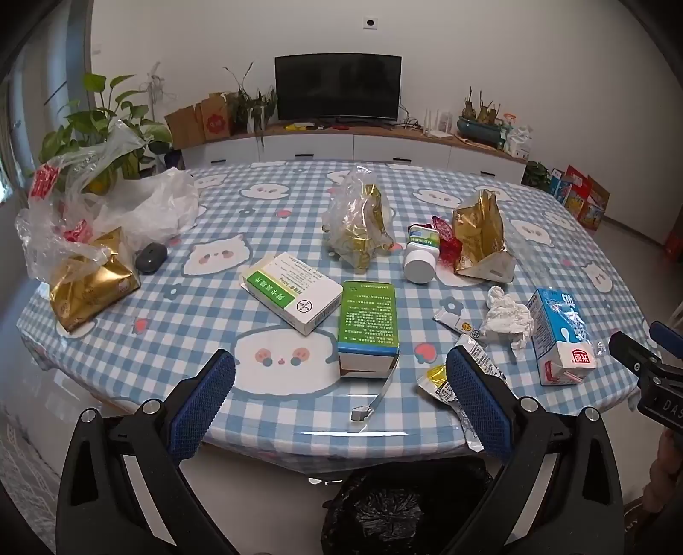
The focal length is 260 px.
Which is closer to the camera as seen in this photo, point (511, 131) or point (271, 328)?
point (271, 328)

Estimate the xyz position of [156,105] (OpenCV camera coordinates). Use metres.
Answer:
(-1.371, -1.314, 1.281)

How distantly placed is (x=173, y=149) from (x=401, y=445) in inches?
73.58

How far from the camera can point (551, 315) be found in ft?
0.714

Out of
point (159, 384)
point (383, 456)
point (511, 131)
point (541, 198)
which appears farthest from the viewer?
point (511, 131)

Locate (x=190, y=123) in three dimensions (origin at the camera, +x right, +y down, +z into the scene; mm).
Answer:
(-890, -942, 1181)

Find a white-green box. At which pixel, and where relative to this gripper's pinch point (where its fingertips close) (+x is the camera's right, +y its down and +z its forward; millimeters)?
(293, 294), offset (-46, -20, 133)

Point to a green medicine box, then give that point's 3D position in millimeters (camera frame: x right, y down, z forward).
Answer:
[369, 325], at (24, 35, 205)

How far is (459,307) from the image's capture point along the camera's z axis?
0.924 ft

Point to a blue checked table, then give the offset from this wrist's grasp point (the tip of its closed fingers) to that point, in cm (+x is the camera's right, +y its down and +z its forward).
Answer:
(179, 307), offset (-19.1, -0.2, 14.3)

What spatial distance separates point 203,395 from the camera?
0.242 feet

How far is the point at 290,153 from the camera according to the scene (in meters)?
1.408

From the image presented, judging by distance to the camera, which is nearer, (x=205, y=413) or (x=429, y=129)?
(x=205, y=413)

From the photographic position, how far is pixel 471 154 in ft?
4.273

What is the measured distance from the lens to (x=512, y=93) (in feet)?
3.684

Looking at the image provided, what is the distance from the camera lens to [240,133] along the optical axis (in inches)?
52.88

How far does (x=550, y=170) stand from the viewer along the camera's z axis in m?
1.462

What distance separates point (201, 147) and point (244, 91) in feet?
1.492

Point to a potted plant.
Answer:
[98, 128]

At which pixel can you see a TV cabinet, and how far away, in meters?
(342,145), 1.360 meters

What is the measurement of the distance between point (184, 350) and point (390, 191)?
1.435 ft

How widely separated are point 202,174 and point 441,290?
0.631 meters
